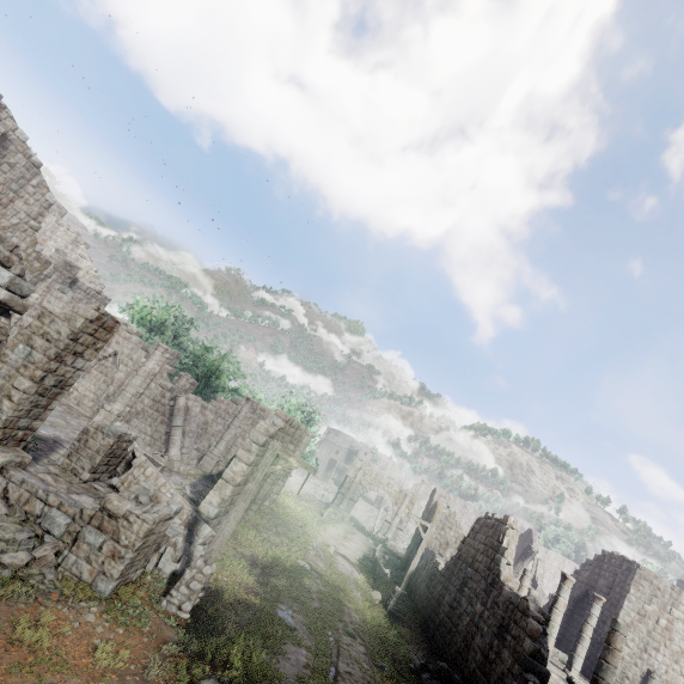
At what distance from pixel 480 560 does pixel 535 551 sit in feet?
67.5

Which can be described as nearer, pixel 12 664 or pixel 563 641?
pixel 12 664

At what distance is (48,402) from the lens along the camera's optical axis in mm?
10922

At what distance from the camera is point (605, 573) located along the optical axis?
23.1 meters

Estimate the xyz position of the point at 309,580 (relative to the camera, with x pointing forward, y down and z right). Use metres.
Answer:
(16.13, 10.32, -1.38)

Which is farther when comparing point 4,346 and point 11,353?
point 4,346

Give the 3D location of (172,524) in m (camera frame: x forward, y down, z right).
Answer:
(12.83, 6.16, -5.64)

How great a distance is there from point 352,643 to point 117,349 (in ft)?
72.3

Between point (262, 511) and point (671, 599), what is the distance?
24.4 meters

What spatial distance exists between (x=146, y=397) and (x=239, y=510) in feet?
56.4

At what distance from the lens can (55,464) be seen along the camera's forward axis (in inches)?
562

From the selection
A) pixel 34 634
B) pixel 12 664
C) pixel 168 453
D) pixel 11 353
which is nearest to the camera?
pixel 12 664

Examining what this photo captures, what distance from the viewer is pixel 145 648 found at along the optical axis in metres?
7.88

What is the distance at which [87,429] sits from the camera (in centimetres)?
1466

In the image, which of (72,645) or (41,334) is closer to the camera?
(72,645)

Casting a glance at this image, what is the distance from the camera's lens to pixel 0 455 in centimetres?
983

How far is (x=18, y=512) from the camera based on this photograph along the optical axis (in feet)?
30.3

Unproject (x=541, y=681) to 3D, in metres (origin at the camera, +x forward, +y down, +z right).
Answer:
(10.63, 10.02, 5.88)

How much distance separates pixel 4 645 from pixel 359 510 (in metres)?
49.0

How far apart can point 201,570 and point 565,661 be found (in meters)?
22.1

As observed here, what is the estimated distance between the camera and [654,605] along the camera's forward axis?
66.8 ft

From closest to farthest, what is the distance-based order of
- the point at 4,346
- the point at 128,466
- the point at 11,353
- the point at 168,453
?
the point at 11,353 → the point at 4,346 → the point at 128,466 → the point at 168,453

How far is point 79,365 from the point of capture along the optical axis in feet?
37.1
